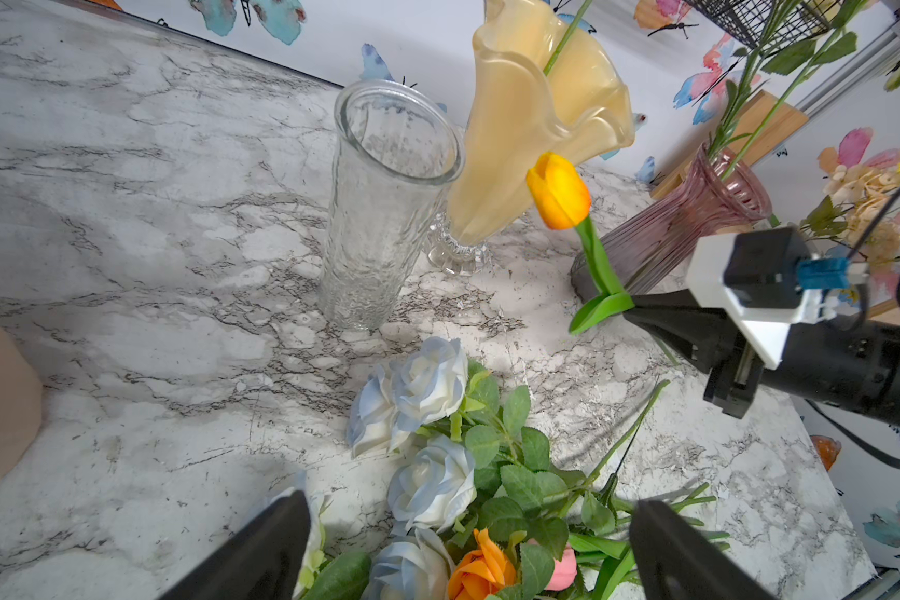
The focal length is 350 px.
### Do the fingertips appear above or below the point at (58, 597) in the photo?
Above

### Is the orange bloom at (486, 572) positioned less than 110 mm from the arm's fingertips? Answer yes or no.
No

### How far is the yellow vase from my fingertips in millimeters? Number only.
230

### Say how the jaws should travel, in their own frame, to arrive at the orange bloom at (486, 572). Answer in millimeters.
right 11 / down 141 / forward 64

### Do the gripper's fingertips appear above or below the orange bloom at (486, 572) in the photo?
Above

